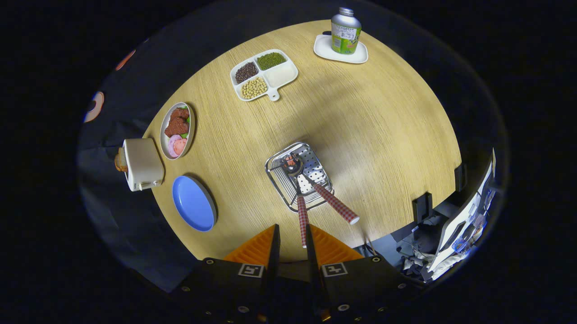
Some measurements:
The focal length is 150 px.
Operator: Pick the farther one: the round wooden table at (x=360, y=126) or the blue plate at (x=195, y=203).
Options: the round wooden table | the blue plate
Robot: the blue plate
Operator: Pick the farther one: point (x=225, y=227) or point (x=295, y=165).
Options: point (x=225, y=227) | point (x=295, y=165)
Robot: point (x=225, y=227)
